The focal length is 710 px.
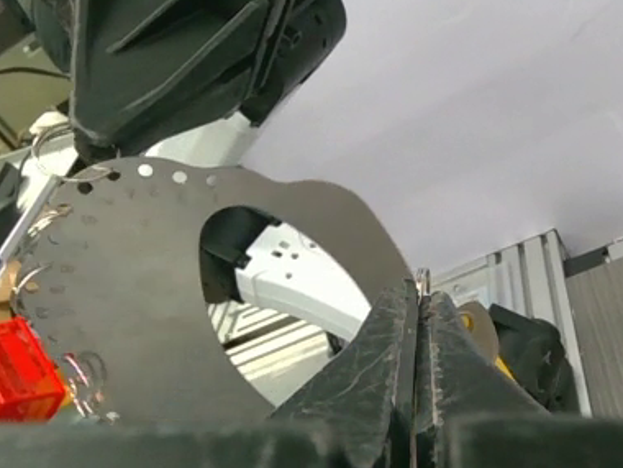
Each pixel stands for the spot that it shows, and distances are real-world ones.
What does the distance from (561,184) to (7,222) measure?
554mm

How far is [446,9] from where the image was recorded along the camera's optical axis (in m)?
0.693

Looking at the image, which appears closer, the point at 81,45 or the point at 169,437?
the point at 169,437

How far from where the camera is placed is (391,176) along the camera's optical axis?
81.5 centimetres

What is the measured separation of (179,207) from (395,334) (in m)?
0.096

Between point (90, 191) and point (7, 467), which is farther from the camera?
point (90, 191)

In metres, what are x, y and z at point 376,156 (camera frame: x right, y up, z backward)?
(0.076, 0.088, -0.805)

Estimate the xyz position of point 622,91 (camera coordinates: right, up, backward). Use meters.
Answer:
(0.328, 0.151, -0.704)

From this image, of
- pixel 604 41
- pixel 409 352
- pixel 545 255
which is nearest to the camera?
pixel 409 352

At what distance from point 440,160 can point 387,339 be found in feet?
2.303

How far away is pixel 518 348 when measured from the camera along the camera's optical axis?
0.508 metres

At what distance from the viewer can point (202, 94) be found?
250 mm

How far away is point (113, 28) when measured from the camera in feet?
0.783

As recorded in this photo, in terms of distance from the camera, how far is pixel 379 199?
32.90 inches

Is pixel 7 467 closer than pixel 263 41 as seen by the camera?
Yes

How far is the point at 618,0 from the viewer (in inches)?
25.70

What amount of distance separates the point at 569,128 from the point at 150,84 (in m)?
0.612

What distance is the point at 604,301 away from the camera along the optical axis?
678mm

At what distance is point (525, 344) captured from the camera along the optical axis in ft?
1.675

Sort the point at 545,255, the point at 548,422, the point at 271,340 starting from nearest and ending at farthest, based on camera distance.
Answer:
the point at 548,422 < the point at 545,255 < the point at 271,340

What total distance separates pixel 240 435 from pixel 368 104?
75.1 cm

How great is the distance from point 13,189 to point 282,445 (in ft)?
2.264

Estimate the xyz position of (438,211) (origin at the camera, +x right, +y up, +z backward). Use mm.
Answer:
(153, 27, -831)
